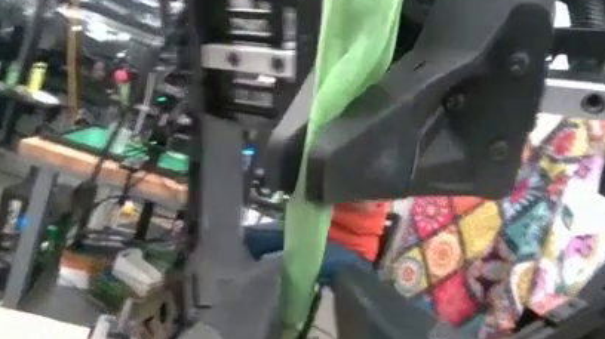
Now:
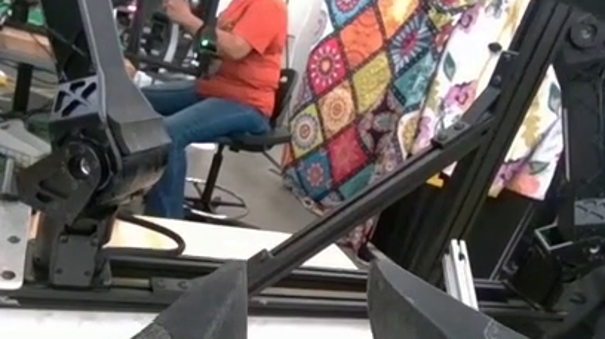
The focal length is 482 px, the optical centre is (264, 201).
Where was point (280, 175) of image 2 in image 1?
hidden
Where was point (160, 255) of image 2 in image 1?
out of view
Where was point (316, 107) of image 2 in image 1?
[420, 250]
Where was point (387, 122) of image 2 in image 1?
[498, 270]
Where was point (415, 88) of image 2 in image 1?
[529, 237]
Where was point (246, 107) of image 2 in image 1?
[349, 252]
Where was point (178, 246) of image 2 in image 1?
out of view
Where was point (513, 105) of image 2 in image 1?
out of view
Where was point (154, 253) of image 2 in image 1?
out of view
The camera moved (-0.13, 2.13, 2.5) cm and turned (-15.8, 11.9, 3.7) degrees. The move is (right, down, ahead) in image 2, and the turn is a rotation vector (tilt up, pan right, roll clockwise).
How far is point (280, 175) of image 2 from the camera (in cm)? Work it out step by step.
Same point in image 1: hidden, so can't triangulate
Depth ≈ 350.5 cm
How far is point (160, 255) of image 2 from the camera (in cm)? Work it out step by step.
Same point in image 1: out of view, so can't triangulate
Depth ≈ 44.6 cm
